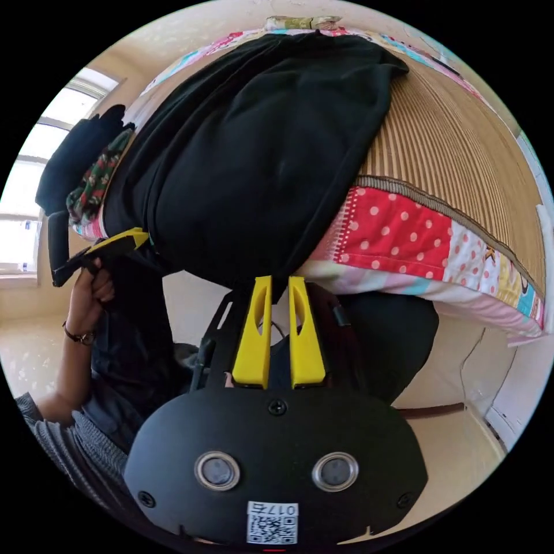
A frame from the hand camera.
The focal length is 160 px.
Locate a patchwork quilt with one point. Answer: column 403, row 231
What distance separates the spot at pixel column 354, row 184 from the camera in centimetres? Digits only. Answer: 10
